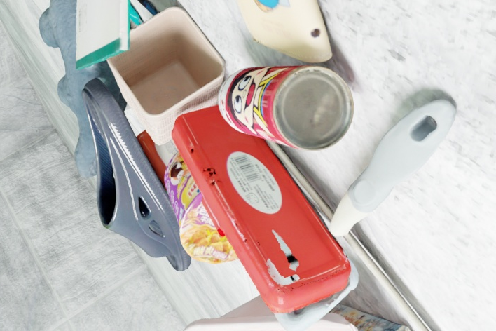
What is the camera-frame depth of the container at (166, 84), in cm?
64.8
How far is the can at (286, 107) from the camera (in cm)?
45.6
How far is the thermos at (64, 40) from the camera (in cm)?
96.9
